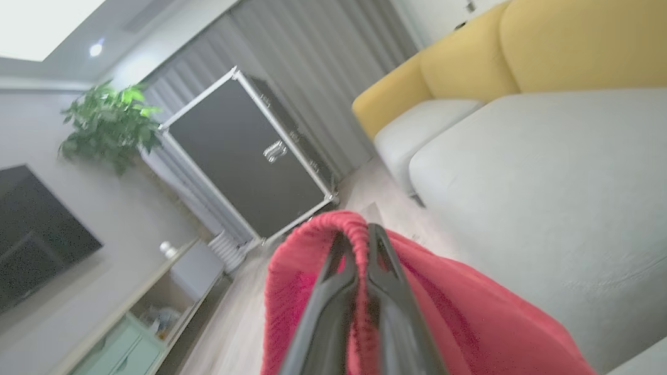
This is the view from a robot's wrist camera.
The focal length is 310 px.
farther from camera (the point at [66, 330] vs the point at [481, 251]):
The point at [66, 330].
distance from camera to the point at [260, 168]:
243 centimetres.
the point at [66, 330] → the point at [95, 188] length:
119 centimetres.
